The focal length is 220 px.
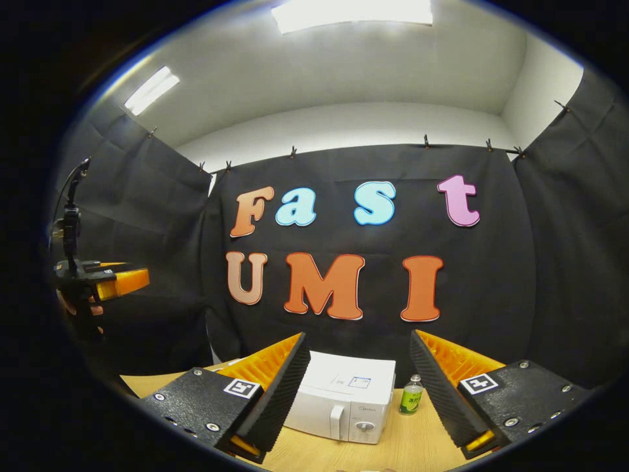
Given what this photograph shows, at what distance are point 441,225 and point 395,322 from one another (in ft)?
1.560

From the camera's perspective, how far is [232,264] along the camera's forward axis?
1.052 meters

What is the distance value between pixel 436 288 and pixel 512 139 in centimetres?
218.4

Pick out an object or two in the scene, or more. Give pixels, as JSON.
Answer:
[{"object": "wooden table", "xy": [407, 449]}]

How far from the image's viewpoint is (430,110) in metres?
1.643

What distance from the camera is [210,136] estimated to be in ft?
8.852

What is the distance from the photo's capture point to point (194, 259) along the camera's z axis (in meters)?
1.108

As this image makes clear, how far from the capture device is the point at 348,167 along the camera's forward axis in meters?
0.985

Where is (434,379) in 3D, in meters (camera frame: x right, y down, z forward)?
(0.059, 0.089, 0.072)

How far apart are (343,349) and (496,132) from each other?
8.505 ft

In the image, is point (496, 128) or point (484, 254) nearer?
point (484, 254)

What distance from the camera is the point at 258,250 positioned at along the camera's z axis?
3.285 feet

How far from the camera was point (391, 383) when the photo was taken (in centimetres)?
35.7

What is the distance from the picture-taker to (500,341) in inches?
18.03

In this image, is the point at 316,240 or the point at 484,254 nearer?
the point at 484,254

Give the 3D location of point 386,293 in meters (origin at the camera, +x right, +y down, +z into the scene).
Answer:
(0.265, 0.248, 0.724)

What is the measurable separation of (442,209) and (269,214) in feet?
2.687

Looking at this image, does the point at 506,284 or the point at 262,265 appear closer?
the point at 506,284
